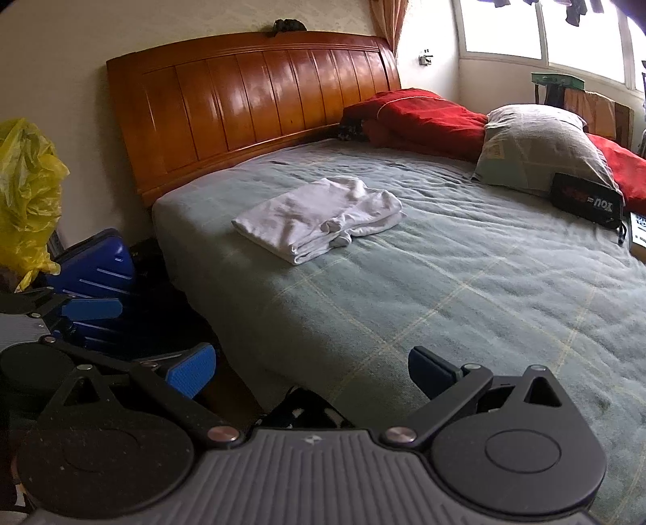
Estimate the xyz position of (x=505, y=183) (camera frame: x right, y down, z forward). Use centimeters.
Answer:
(50.0, -24.5, 63.6)

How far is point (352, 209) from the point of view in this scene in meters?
0.506

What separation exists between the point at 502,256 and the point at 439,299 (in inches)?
6.48

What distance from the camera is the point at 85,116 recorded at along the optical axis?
721 mm

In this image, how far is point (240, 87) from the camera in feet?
3.183

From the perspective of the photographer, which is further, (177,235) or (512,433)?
(177,235)

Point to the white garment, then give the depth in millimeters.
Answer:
(319, 220), 491 millimeters

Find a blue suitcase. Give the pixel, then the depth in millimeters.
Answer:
(93,283), 609 millimeters

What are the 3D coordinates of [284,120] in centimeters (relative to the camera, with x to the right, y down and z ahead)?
(-11.6, -65.8, 113.8)

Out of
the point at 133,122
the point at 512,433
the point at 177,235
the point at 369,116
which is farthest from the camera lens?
the point at 369,116

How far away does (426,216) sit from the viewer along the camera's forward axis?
1.713ft

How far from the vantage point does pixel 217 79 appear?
908mm

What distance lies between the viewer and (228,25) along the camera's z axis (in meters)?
0.860

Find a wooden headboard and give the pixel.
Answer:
(250, 105)

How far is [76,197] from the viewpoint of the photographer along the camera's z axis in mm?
827

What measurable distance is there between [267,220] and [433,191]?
0.386 m

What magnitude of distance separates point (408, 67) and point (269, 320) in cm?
207.4

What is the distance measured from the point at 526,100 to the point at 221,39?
221.8 centimetres

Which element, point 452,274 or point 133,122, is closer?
point 452,274

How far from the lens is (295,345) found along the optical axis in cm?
34.7
